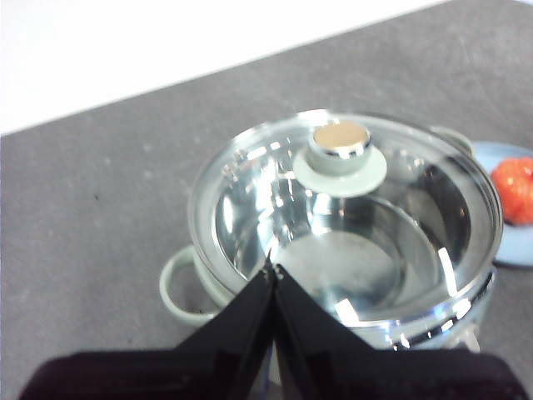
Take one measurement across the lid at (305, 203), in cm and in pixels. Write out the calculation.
Real size: about 23.1 cm
Edges: (200, 173), (491, 257)
Size in pixels = sqrt((491 - 200)^2 + (257 - 173)^2) = 303 px
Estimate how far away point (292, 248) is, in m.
0.409
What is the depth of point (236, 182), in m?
0.351
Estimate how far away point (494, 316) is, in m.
0.367
